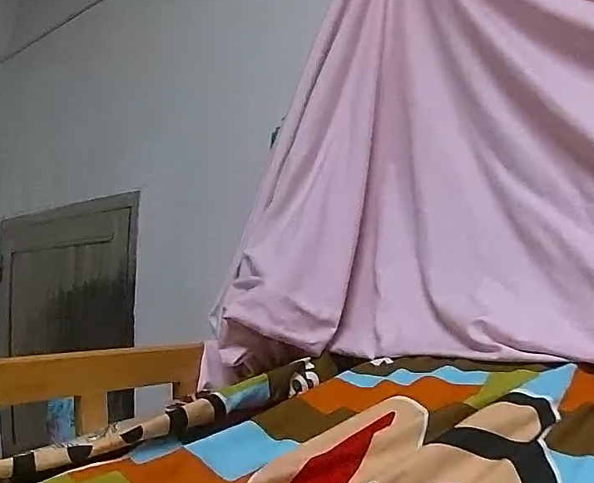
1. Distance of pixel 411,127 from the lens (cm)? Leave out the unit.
102.1
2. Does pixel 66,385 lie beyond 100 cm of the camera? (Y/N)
N
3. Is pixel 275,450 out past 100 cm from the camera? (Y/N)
N
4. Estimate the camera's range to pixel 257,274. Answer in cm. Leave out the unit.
98.1
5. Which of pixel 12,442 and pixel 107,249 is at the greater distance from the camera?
pixel 12,442
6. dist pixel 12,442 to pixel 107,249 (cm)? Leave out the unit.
95.4
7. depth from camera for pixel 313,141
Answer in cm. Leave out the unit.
108.3
